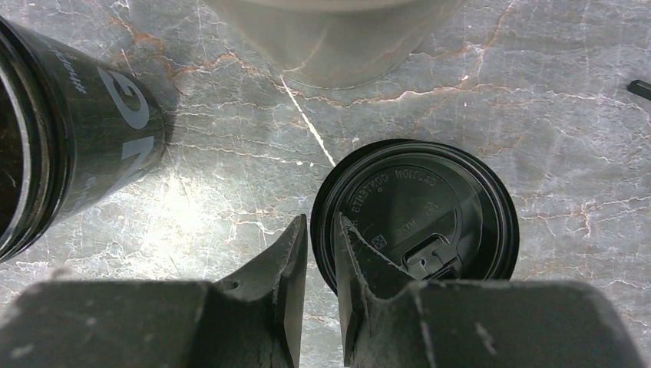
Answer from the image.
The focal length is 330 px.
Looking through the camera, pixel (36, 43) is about 10.1 centimeters away.
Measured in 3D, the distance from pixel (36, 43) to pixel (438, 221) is 17.2 centimeters.
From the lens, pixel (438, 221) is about 16.7 centimeters away.
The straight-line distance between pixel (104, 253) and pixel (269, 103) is 14.0 centimeters.
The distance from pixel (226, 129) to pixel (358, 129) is 7.5 centimeters.
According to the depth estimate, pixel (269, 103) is 18.7 centimeters from the camera.
